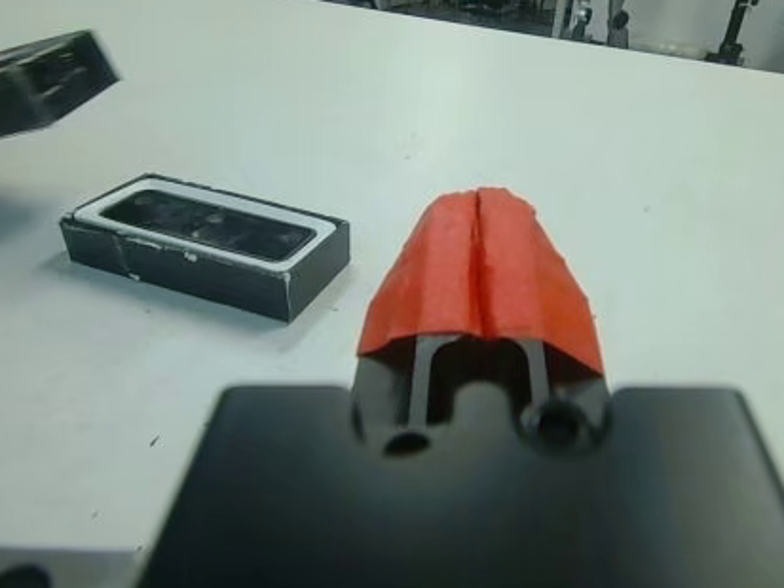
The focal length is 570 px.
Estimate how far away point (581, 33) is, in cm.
266.5
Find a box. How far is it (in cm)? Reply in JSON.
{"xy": [236, 249], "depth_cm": 21.4}
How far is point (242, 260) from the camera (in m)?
0.208
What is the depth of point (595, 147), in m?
0.384
